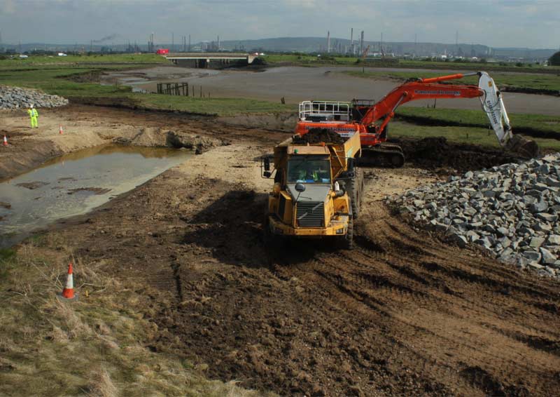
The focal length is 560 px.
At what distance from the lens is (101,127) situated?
3488 cm

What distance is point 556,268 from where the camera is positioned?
12586 mm

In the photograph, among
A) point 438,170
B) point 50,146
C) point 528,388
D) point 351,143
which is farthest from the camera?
point 50,146

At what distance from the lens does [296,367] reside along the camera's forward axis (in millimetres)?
8914

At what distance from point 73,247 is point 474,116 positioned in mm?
28082

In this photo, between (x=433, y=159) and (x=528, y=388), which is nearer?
(x=528, y=388)

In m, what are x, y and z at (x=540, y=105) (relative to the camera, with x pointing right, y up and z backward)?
(22.01, 7.83, -47.06)

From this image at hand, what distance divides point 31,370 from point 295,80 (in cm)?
7427

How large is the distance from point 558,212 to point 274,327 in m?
8.52

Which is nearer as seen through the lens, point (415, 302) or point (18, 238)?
point (415, 302)

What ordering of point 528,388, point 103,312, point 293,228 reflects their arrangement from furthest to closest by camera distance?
1. point 293,228
2. point 103,312
3. point 528,388

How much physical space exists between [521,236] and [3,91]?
144 ft

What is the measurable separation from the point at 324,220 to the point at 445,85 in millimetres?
11952

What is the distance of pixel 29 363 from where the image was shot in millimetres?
8383

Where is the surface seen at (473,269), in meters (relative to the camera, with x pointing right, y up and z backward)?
(4.43, -1.63, -12.77)

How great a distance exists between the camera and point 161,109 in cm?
4256

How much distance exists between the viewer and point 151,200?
64.4 feet

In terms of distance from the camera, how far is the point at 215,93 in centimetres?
6084

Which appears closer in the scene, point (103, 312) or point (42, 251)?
point (103, 312)

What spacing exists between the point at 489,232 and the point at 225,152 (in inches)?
630

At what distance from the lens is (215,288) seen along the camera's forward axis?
12.2 metres

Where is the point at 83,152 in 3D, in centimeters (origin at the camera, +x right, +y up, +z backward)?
(-1057, 247, -3000)

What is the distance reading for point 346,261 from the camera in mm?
13688
